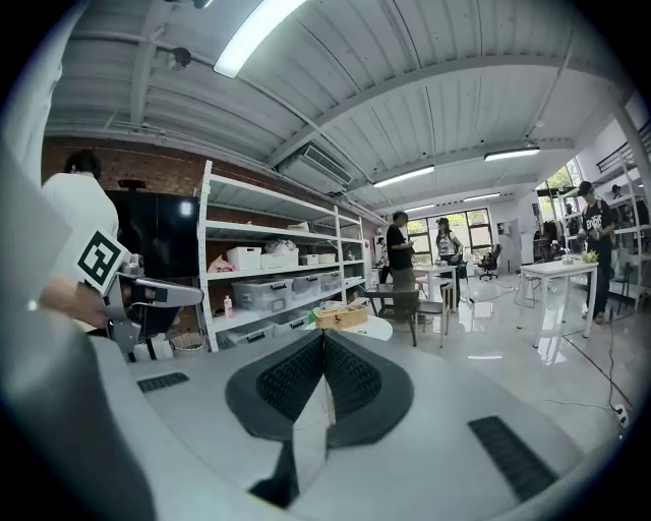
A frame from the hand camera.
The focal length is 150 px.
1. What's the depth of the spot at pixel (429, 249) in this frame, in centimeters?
537.2 cm
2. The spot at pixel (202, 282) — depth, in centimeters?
96.0 cm
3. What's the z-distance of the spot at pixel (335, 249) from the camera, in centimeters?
345.7 cm
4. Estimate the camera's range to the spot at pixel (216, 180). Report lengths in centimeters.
109.8 cm
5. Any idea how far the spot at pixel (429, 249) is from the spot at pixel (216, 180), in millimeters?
6565 mm
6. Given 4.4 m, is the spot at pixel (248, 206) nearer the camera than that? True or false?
True
